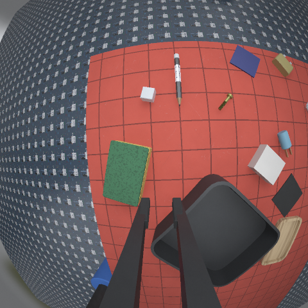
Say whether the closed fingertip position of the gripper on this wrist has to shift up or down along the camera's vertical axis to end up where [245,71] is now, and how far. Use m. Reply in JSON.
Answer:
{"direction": "up", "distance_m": 0.208}

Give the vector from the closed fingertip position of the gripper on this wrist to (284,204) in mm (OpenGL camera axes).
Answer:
(272, -61, -70)

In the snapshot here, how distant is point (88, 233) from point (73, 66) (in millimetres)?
1789

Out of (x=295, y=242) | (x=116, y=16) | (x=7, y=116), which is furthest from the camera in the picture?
(x=7, y=116)

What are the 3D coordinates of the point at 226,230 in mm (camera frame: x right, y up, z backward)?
(141, -151, -240)

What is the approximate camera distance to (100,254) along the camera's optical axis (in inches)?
52.47

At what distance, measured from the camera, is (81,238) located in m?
1.350

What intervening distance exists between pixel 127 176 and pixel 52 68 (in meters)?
1.906

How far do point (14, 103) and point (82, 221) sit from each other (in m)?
1.953

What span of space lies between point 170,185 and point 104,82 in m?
0.231

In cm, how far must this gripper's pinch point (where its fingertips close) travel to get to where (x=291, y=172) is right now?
28.9

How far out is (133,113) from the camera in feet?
0.834

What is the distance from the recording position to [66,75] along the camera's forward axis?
125.4 centimetres

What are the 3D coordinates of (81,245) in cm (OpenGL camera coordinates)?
(-85.2, -106.6, -136.2)

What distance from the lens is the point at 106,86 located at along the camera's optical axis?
0.258m

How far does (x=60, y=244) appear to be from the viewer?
1.425 m

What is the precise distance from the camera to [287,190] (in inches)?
8.51

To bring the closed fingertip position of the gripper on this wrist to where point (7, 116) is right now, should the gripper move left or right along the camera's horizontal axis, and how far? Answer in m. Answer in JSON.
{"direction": "left", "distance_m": 2.299}

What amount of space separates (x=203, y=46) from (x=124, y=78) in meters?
0.168

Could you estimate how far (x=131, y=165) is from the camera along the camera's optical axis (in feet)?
0.735

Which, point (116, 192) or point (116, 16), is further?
point (116, 16)

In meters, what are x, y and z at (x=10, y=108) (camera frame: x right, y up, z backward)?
(-2.197, 0.691, -1.440)

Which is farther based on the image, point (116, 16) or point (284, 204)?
point (116, 16)

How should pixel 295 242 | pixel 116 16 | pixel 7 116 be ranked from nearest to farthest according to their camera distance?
pixel 295 242 → pixel 116 16 → pixel 7 116

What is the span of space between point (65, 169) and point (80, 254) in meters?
1.084

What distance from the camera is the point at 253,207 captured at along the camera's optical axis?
0.602ft

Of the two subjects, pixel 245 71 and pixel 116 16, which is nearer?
pixel 245 71
